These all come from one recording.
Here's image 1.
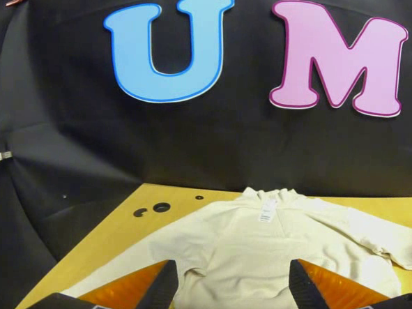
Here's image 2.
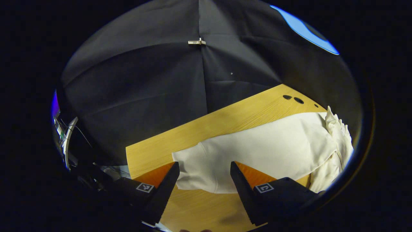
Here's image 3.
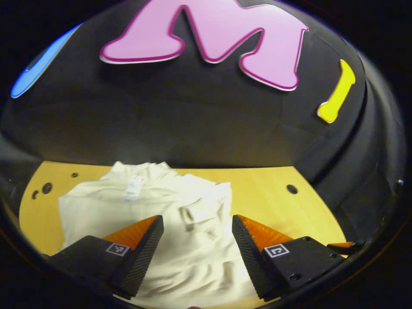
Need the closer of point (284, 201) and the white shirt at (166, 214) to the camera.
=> the white shirt at (166, 214)
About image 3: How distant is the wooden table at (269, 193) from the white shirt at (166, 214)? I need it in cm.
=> 31.5 centimetres
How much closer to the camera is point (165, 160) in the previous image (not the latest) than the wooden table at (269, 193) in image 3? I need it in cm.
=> 22.3 centimetres
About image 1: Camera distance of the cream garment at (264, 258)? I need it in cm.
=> 41.3 centimetres
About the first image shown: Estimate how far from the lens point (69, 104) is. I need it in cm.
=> 62.3 centimetres
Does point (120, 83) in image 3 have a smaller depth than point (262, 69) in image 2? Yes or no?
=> yes
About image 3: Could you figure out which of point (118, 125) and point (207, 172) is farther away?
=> point (207, 172)
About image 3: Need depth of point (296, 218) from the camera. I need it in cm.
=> 29.7 centimetres
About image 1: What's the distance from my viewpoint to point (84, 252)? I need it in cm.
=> 43.7 centimetres
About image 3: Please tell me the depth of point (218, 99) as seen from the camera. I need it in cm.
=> 22.0 centimetres
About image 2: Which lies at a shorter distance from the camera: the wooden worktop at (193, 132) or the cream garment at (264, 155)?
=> the cream garment
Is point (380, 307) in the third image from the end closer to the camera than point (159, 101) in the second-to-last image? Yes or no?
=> yes
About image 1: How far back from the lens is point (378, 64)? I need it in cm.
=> 35.6 centimetres
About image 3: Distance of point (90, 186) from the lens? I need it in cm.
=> 26.8 centimetres
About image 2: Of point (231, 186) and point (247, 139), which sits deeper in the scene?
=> point (247, 139)
